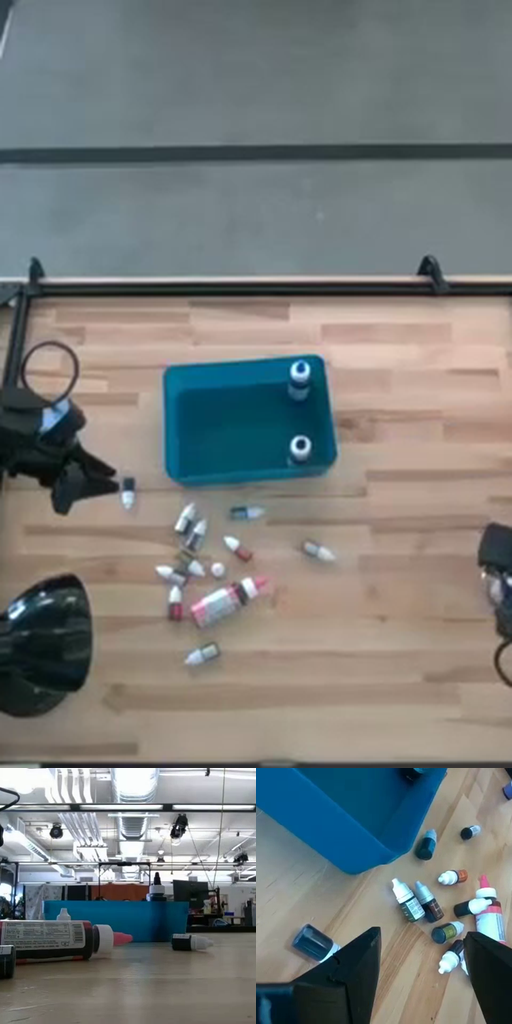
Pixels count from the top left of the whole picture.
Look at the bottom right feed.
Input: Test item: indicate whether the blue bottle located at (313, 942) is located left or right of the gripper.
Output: left
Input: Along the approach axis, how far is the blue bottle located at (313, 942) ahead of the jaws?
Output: about 51 mm
